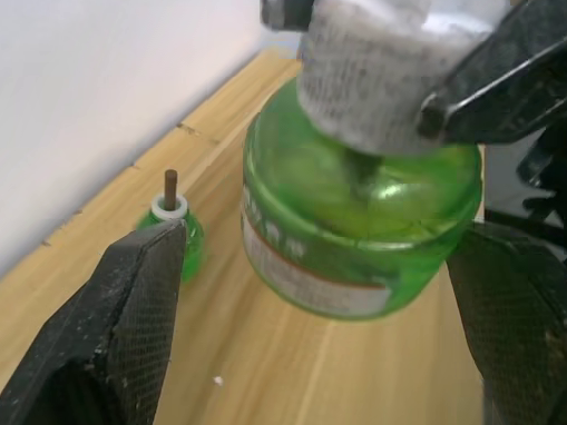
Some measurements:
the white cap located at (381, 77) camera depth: 0.062 m.
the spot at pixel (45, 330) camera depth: 0.064 m.
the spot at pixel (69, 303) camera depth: 0.068 m.
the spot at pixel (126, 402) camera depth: 0.062 m.
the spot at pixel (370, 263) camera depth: 0.079 m.
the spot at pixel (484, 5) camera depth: 0.063 m.
